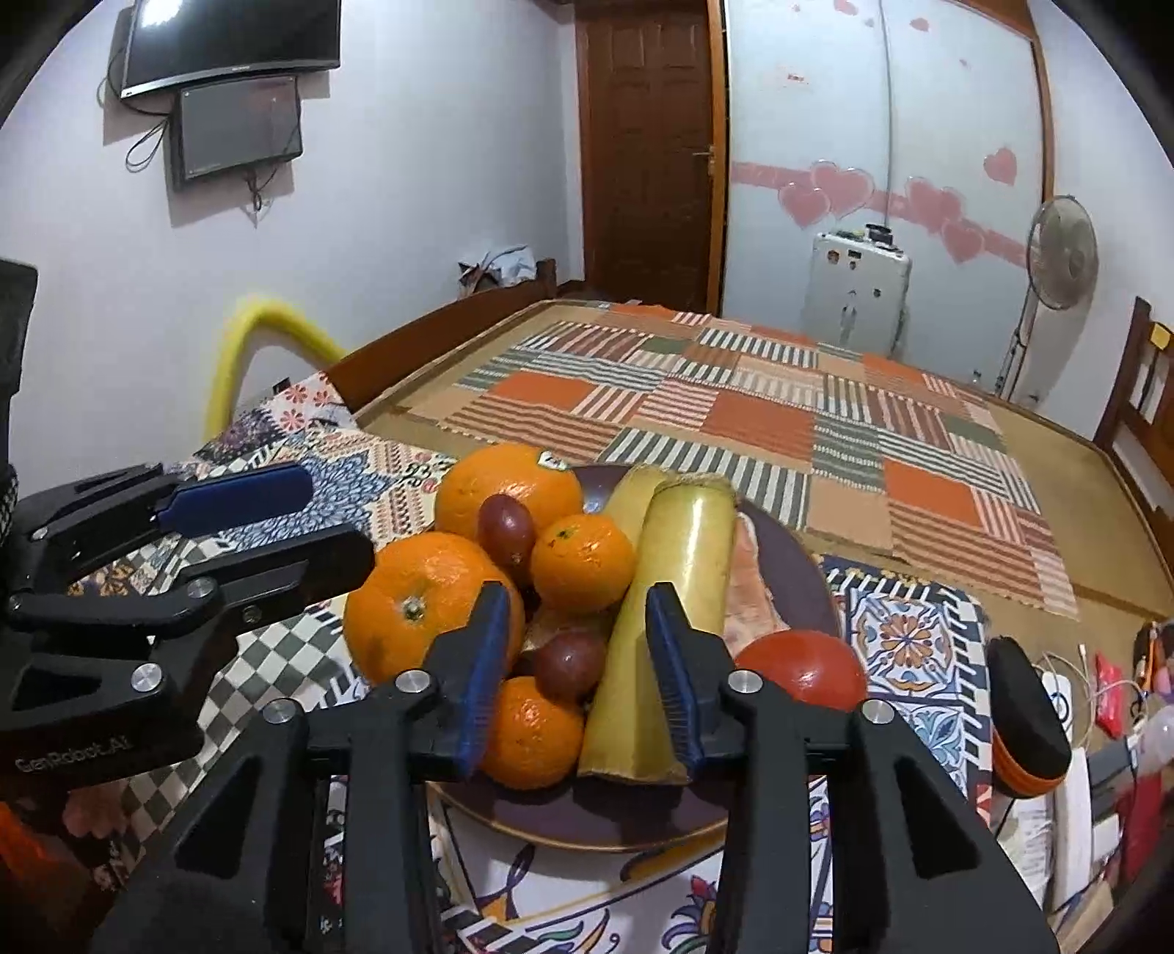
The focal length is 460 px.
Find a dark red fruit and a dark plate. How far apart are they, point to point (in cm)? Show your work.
Dark red fruit: pixel (569, 660), depth ≈ 12.6 cm
Dark plate: pixel (608, 815), depth ≈ 11.2 cm
Gap in the image plane ≈ 5.1 cm
Depth gap = 12.6 − 11.2 = 1.4 cm
Distance = √(gap in the image plane² + depth gap²) = √(5.1² + 1.4²) = 5.3 cm
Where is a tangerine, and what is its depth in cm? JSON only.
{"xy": [529, 734], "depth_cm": 11.6}
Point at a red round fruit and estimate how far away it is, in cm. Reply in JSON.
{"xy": [803, 668], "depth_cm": 10.4}
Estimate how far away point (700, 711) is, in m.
0.074
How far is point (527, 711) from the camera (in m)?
0.119
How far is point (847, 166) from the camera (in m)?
1.229
